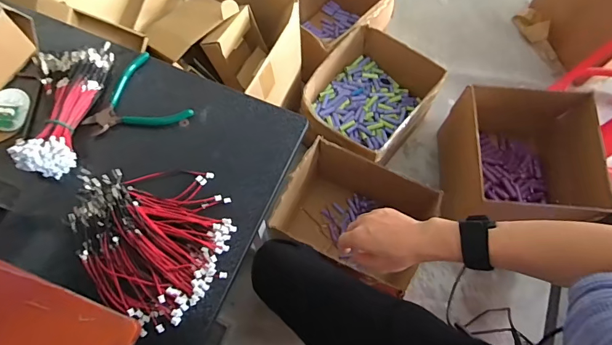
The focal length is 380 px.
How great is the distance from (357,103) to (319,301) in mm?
757

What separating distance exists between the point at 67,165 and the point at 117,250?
11.9 centimetres

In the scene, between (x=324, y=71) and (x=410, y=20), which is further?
(x=410, y=20)

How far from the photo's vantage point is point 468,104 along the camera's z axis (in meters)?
1.05

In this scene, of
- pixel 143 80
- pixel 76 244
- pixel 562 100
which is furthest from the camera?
pixel 562 100

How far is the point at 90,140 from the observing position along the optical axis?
478 mm

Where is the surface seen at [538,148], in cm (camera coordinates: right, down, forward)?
(76.6, -7.8, 126.0)

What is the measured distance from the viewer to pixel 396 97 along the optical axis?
127.8 cm

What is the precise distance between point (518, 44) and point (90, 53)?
5.216 ft

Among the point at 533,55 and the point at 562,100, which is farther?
the point at 533,55

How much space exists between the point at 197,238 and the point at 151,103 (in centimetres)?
20.9

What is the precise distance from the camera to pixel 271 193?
45.1 centimetres

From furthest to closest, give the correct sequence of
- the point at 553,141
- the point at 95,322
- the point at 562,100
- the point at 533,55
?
the point at 533,55
the point at 553,141
the point at 562,100
the point at 95,322

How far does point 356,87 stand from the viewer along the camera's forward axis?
49.65 inches

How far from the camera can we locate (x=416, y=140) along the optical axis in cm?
133.6

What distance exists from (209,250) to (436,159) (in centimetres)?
107.3

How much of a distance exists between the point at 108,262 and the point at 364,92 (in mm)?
1003

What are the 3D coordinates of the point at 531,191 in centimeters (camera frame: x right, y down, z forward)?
(70.7, 6.1, 120.1)

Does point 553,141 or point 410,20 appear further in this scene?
point 410,20

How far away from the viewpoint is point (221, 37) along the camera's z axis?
89.2 centimetres

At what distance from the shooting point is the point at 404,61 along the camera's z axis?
1.20 meters

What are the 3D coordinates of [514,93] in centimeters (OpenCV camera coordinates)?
(58.9, -22.3, 108.0)

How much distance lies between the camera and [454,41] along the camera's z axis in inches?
61.40
